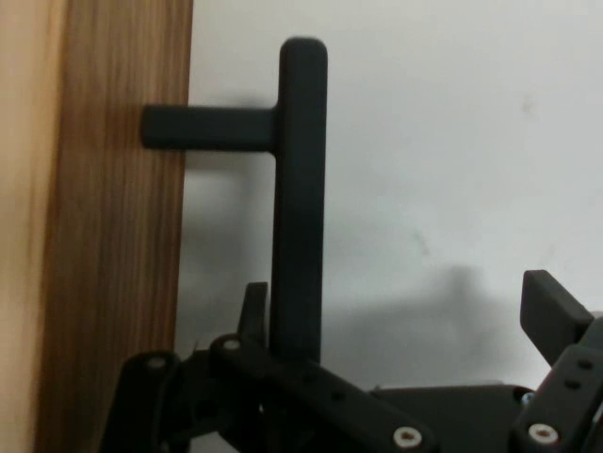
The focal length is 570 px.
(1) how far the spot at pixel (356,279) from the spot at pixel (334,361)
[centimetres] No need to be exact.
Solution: I'd say 3 centimetres.
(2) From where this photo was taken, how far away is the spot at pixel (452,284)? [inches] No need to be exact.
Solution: Roughly 8 inches from the viewpoint.
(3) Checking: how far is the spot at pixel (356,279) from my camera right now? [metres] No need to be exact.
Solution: That's 0.21 metres.
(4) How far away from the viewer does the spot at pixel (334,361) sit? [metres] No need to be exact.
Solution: 0.20 metres.
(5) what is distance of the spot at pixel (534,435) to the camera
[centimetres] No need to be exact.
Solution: About 9 centimetres from the camera.
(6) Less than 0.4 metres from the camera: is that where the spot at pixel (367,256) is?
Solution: Yep.
